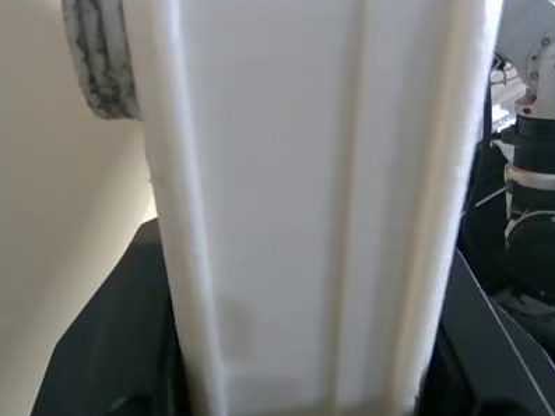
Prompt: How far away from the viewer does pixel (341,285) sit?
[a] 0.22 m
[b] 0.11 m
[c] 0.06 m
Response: [c] 0.06 m

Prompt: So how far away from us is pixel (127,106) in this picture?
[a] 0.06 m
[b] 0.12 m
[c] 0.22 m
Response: [a] 0.06 m

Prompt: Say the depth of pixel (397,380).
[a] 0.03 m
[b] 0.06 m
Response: [b] 0.06 m

